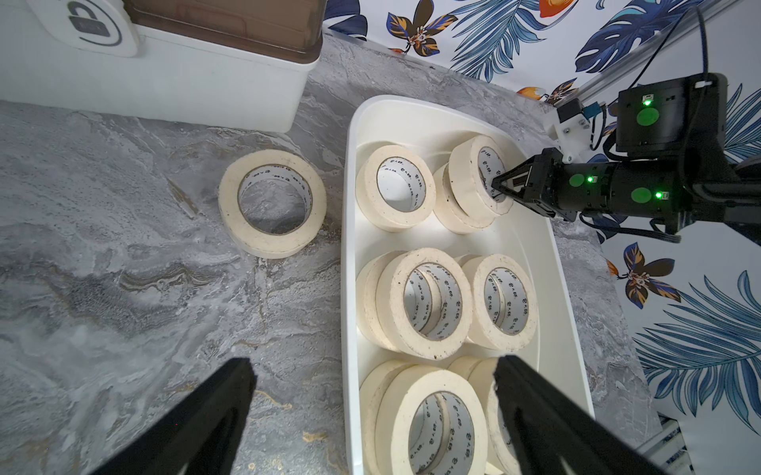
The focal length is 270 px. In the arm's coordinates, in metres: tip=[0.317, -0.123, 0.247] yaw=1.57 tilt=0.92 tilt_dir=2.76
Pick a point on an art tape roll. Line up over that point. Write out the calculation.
Art tape roll: at (432, 390)
Going straight down, the gripper lands at: (283, 344)
Offset right in the picture: about 0.142 m
Offset up in the picture: about -0.042 m
Picture right, in the arm's axes = (cos(yaw), sin(yaw)) = (cos(1.57), sin(1.57)) = (0.001, 1.000)
Picture up, in the arm's axes = (-sin(yaw), cos(yaw)) = (-1.000, 0.001)
Move = offset right * picture right + offset up * picture up = 0.142 * (0.001, 1.000) + (-0.042) * (-1.000, 0.001) = (0.042, 0.142) m
Goal = tip + move = (0.317, -0.123) + (0.042, 0.142) = (0.359, 0.019) m
Length of the move = sqrt(0.042^2 + 0.142^2) = 0.148 m
Lined up before moving (within 0.02 m)? 0.148 >= 0.02, so no
